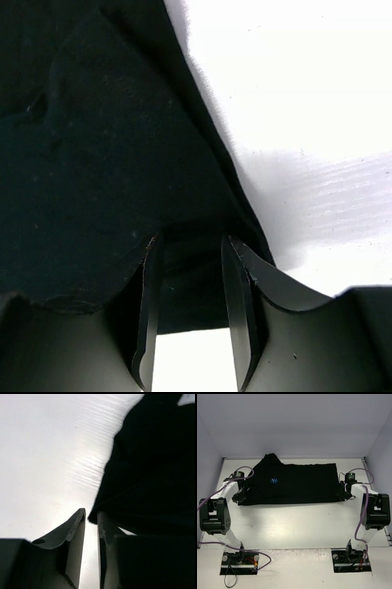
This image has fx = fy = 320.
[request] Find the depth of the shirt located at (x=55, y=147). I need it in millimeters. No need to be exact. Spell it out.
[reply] One hundred fifty-two millimetres.
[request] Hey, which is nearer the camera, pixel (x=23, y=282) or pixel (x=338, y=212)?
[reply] Pixel (x=338, y=212).
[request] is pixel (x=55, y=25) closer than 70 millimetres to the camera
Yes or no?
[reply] No.
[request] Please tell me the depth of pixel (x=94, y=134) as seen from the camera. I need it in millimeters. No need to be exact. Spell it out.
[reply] One hundred forty-six millimetres.
